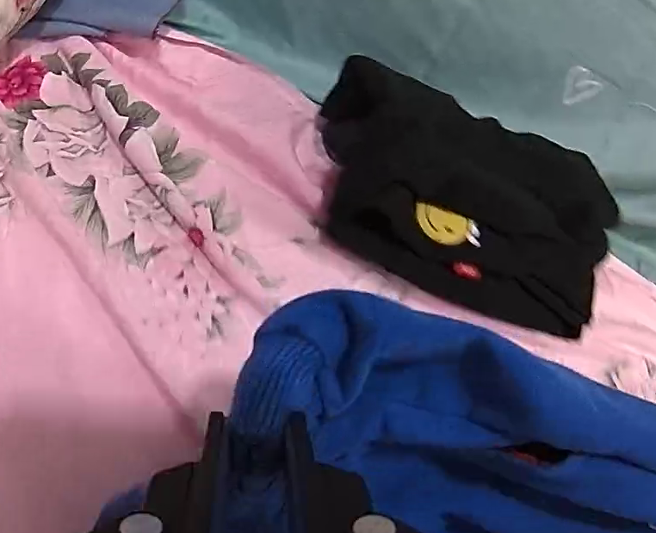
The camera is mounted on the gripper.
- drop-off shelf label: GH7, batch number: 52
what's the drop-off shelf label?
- the drop-off shelf label is GH7.
- What's the depth of the folded black garment at x=468, y=210 in this frame?
- About 36.3 centimeters
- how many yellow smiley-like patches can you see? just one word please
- one
- Can you tell how far the surface at x=454, y=141 is from the camera?
- About 37.7 centimeters
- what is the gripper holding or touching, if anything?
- the blue garment's ribbed edge
- Compute the depth of the surface at x=36, y=372 in camera coordinates.
- About 21.5 centimeters
- The surface at x=207, y=356 is how far from the folded black garment at x=468, y=210?
- About 20.6 centimeters
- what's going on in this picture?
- a gripper is at a blue piece of clothing on a pink floral sheet, with a folded black garment lying nearby.
